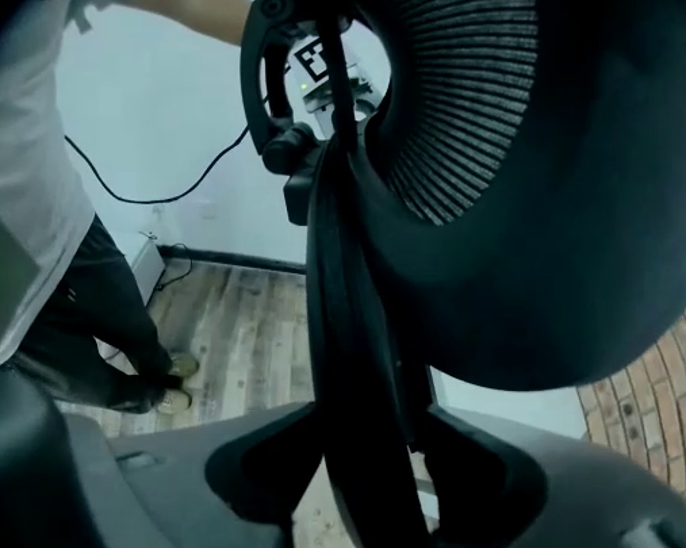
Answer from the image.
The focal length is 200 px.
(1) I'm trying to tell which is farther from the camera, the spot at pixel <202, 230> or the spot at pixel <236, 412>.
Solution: The spot at pixel <202, 230>
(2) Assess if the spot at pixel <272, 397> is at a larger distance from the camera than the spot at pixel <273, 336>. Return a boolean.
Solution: False
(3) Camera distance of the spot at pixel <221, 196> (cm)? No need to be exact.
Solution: About 94 centimeters
